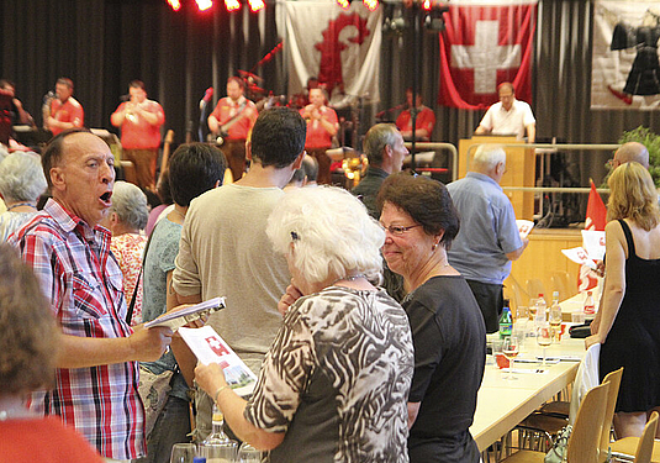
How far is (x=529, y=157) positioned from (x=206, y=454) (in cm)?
819

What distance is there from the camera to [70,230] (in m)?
2.30

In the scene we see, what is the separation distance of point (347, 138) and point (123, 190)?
29.3 ft

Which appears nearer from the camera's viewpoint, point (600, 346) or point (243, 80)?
point (600, 346)

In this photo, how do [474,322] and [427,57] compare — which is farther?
[427,57]

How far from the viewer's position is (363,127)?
14.1m

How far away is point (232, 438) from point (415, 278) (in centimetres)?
80

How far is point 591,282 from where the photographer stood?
6.76 m

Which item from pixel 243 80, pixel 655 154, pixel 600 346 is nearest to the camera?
pixel 600 346

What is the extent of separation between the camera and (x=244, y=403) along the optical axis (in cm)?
198

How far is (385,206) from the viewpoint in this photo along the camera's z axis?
266 centimetres

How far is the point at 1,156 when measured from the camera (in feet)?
14.5

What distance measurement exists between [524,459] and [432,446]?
1.90 m

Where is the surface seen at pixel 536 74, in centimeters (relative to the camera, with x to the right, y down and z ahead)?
(325, -247, 1416)

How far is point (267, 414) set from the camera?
1858 mm

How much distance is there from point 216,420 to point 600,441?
2.12 metres

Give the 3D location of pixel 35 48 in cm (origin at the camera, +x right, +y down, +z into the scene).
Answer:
(-494, -306, 1530)

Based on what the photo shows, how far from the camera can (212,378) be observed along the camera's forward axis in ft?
6.76

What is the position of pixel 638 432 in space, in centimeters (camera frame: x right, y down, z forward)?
(156, 102, 453)

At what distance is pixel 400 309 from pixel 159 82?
14429mm

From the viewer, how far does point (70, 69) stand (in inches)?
607

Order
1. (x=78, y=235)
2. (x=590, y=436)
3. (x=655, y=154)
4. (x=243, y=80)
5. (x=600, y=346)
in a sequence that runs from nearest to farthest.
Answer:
(x=78, y=235), (x=590, y=436), (x=600, y=346), (x=655, y=154), (x=243, y=80)

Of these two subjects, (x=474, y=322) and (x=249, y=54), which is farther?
(x=249, y=54)
